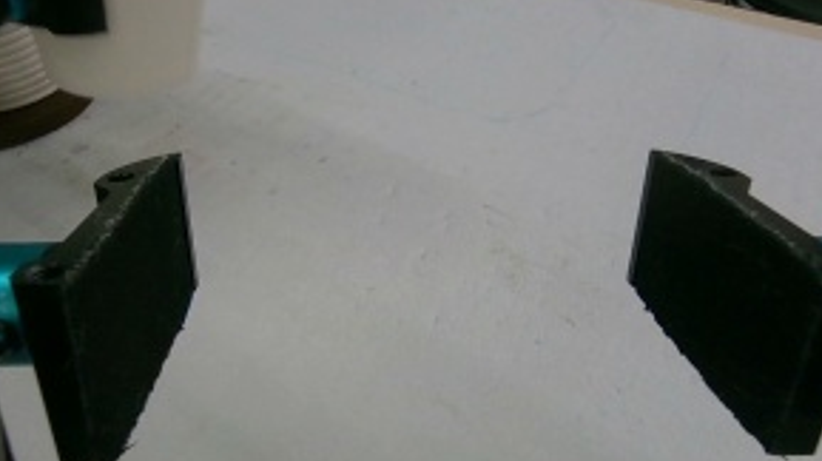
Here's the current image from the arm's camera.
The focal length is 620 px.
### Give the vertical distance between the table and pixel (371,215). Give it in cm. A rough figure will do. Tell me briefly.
It's 0 centimeters up.

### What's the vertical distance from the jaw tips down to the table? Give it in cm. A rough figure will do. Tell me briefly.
I'd estimate 11 centimeters.

